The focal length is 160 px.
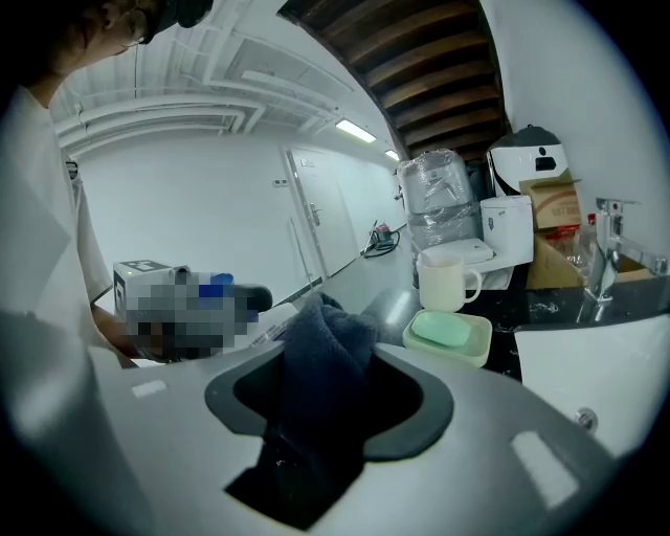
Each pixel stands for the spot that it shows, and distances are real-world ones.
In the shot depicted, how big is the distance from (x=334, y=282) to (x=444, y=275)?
2.042 metres

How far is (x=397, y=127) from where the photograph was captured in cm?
136.1

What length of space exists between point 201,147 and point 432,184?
7.396ft

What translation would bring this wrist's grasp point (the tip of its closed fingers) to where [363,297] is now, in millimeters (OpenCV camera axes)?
(355, 320, 1554)

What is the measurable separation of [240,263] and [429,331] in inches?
68.37

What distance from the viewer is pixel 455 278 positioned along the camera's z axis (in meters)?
0.218

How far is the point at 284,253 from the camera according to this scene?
1909 mm

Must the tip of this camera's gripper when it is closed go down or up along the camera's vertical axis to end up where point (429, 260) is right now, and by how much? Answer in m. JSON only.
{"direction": "up", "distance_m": 0.059}

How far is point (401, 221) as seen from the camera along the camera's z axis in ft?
15.290

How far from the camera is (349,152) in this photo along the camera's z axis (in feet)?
9.782

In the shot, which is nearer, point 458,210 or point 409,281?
point 458,210

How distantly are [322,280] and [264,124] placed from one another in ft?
7.924

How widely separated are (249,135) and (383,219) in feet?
10.866

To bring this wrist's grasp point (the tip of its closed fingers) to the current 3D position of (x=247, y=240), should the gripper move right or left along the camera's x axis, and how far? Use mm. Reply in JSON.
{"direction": "left", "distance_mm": 906}

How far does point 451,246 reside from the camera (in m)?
0.868

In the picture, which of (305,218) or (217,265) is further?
(305,218)

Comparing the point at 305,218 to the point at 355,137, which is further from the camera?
the point at 355,137

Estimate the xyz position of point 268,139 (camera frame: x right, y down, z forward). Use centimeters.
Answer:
(-85.4, -168.1, 174.5)

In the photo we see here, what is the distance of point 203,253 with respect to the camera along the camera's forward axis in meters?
1.285

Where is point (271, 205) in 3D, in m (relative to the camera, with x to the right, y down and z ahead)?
(-0.729, -0.703, 1.802)

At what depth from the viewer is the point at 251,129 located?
1563mm

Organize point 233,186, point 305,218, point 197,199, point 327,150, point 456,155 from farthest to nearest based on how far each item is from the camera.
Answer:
point 327,150 > point 305,218 > point 233,186 > point 197,199 > point 456,155

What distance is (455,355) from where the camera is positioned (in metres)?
0.153

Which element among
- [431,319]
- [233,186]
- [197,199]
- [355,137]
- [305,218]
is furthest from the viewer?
[355,137]

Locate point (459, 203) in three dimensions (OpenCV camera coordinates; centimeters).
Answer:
(89.0, -41.6, 88.8)

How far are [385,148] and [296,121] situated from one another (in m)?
2.903

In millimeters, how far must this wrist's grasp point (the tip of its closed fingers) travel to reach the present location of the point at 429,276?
225
